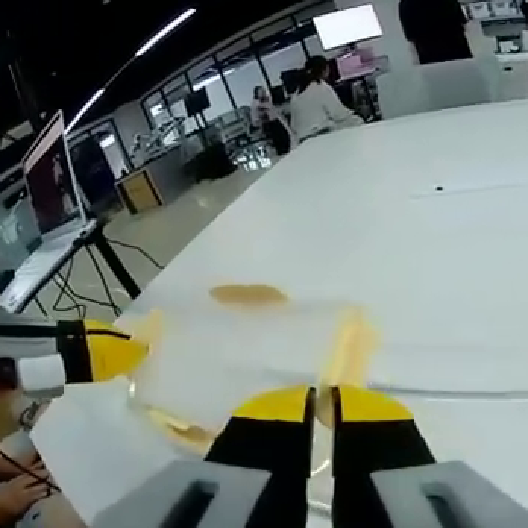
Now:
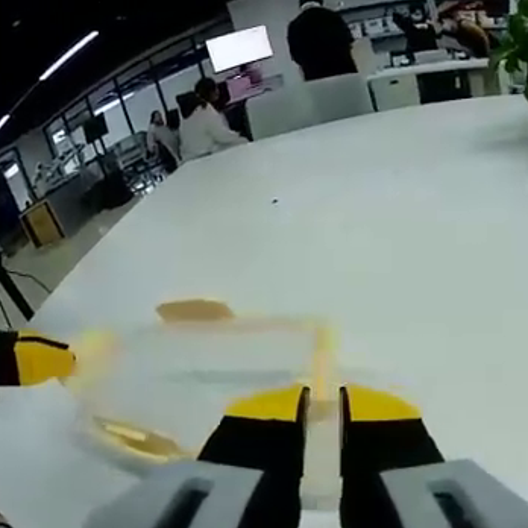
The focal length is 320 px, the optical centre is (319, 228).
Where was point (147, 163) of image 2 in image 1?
[251, 137]
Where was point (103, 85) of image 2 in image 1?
[202, 61]
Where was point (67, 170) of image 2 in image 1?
[166, 142]
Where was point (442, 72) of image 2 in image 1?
out of view
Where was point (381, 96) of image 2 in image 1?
[495, 84]
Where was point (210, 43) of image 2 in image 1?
[317, 20]
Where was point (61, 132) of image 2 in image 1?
[159, 106]
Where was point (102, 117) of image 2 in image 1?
[203, 92]
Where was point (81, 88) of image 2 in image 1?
[179, 64]
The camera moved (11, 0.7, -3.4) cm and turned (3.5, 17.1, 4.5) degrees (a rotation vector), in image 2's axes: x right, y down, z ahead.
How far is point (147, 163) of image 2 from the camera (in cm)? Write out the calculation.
Match in image 1: (251, 137)
Lens distortion: too large to triangulate
Depth: about 428.3 cm
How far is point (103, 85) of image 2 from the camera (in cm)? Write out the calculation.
Match in image 1: (202, 61)
Lens distortion: too large to triangulate
Depth: about 416.6 cm
